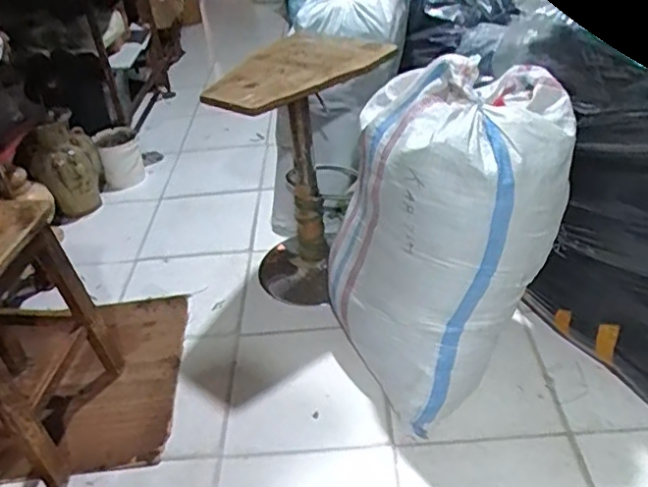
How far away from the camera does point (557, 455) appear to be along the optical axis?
1349mm

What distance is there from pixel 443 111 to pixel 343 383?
0.725 m

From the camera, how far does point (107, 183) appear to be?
2.521 m

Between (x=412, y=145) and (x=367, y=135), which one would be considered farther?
(x=367, y=135)

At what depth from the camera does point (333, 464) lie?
1.384m

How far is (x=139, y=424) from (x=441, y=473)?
748 mm

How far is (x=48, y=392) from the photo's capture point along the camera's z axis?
1.414m

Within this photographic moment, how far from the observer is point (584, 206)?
53.99 inches

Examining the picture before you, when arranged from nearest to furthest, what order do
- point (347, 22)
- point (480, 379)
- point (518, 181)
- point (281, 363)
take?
1. point (518, 181)
2. point (480, 379)
3. point (281, 363)
4. point (347, 22)

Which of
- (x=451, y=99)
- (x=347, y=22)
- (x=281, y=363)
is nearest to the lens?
(x=451, y=99)

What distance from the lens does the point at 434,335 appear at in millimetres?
1387

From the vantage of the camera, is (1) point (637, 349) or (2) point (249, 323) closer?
(1) point (637, 349)

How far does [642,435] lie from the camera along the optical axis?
137.4cm

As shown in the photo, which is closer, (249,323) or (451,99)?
(451,99)

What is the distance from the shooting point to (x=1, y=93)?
6.564 feet

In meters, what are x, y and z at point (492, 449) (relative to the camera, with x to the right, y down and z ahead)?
(0.388, 0.474, 1.389)

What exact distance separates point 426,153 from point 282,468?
2.582ft

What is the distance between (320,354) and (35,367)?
0.826 metres

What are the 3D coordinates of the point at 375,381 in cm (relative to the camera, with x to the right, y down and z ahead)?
(12.8, 34.3, 149.7)

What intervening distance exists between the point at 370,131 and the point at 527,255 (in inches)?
17.57

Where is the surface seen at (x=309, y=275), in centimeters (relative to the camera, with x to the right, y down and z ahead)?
(-4.6, 10.3, 193.7)

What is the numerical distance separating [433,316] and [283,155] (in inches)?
34.79

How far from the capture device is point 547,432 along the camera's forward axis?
139.9 cm
